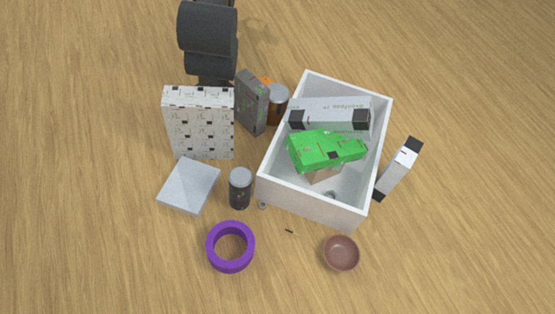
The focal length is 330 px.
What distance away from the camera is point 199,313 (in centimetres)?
69.1

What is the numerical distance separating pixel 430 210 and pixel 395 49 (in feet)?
2.140

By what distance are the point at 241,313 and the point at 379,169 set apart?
1.728ft

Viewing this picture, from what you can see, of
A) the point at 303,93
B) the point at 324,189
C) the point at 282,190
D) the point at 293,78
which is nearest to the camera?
the point at 282,190

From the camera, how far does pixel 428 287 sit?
0.775 meters

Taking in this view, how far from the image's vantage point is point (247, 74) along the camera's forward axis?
32.88 inches

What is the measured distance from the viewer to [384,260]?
79.8cm

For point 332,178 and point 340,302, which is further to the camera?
point 332,178

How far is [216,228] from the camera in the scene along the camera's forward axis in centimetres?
74.3

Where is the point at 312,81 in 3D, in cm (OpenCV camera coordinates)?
(10.2, -22.0, 96.5)

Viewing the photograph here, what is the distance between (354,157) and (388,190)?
11.6 centimetres

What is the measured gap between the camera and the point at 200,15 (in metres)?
0.709

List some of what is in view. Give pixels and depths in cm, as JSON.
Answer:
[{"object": "box", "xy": [322, 150], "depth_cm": 78.3}]

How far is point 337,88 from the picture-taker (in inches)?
37.55

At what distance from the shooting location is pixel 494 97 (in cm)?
115.8

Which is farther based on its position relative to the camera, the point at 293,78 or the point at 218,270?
the point at 293,78

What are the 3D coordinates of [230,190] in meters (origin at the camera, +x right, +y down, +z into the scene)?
(-0.108, 0.077, 0.753)

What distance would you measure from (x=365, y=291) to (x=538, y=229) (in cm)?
53.3
